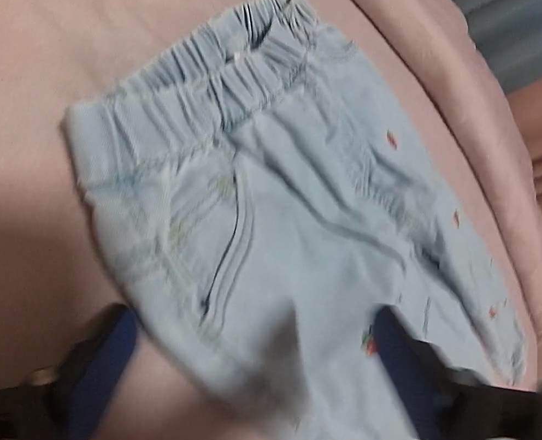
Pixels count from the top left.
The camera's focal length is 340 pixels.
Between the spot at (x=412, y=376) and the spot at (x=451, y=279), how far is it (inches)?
8.9
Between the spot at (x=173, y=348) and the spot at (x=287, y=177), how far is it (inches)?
4.0
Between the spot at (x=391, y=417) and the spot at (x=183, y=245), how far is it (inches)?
6.5
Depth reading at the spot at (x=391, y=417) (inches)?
6.9
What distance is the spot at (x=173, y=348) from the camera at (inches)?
4.5
